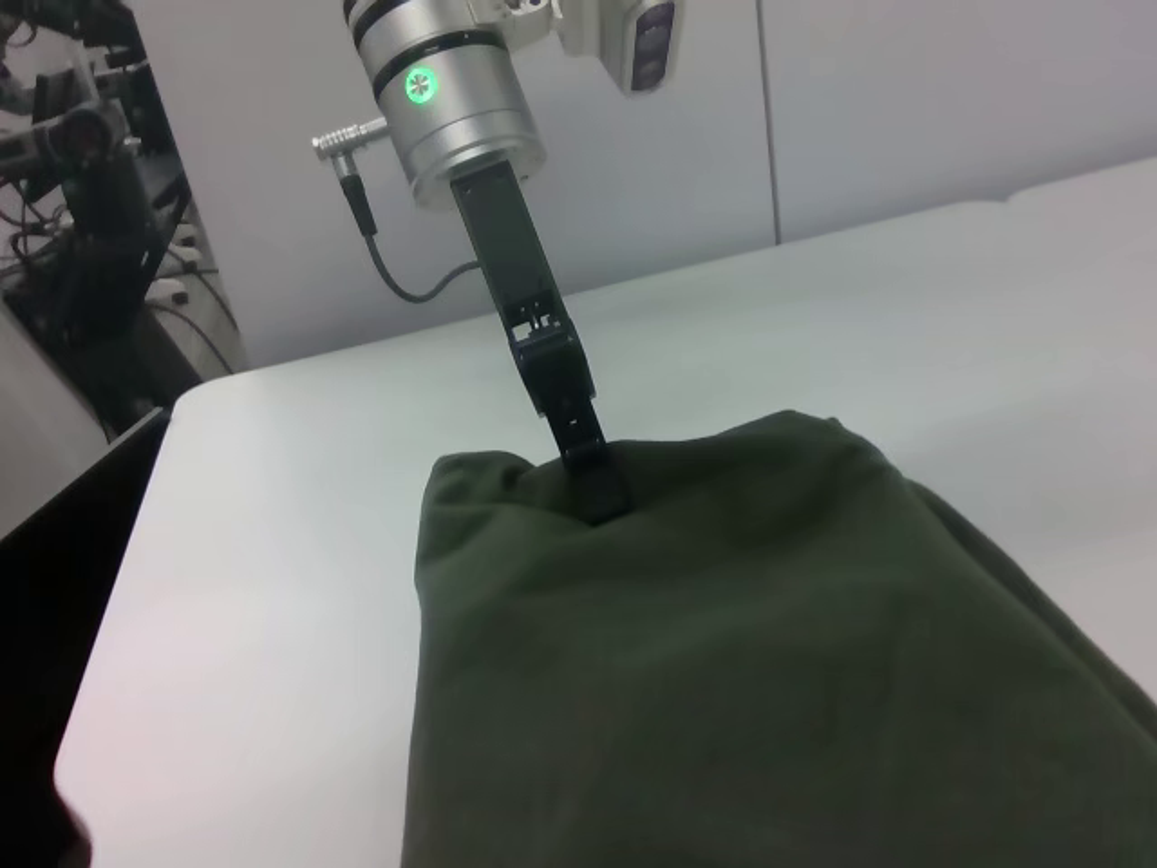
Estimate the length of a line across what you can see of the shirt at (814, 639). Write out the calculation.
Real size ≈ 22.5 cm
Opposite edges: (422, 639), (1089, 639)
Size in the image = 1089 − 422 = 667 px
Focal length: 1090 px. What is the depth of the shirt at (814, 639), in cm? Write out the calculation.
Distance from the camera = focal length × real size / size in the image = 1090 × 22.5 / 667 = 36.8 cm
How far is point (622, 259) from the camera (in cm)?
78.3
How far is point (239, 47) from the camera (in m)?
0.679
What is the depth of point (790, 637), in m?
0.375
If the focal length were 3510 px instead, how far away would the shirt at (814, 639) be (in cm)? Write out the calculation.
Distance from the camera = focal length × real size / size in the image = 3510 × 22.5 / 667 = 118.4 cm
